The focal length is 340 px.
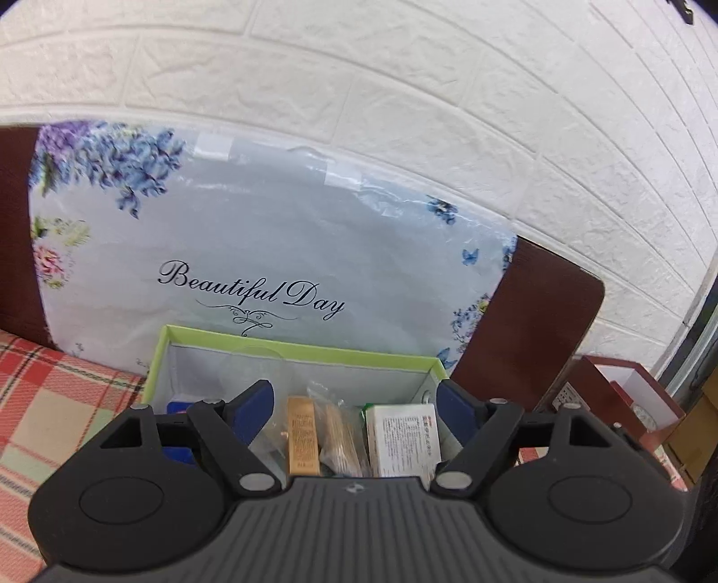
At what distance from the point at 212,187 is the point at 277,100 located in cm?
8.8

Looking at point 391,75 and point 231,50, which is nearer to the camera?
point 231,50

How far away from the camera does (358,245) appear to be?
0.919 feet

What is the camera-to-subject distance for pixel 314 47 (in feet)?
0.682

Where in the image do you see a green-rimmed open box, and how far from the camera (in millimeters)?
(296,348), 299 millimeters

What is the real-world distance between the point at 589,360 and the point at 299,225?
18.83 inches

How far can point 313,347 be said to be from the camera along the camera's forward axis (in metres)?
0.303

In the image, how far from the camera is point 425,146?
10.50 inches

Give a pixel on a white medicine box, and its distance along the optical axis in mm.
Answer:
(402, 437), 284 mm

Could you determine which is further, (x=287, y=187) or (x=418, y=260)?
(x=418, y=260)

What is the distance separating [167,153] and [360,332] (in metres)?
0.240

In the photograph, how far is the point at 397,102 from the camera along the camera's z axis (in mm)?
243

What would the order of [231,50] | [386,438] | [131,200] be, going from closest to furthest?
[231,50], [131,200], [386,438]

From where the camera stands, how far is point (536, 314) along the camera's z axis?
1.185 ft

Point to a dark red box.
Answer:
(628, 399)

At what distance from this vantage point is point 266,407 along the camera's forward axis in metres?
0.129

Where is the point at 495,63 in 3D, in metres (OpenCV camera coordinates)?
(0.130, -0.222, 0.228)

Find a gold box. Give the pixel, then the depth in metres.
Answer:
(303, 437), 0.255 metres

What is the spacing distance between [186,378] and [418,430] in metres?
0.228

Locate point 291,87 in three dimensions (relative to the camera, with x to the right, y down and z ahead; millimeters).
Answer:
(-51, -174, 223)

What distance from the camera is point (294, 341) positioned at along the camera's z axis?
32.0 centimetres
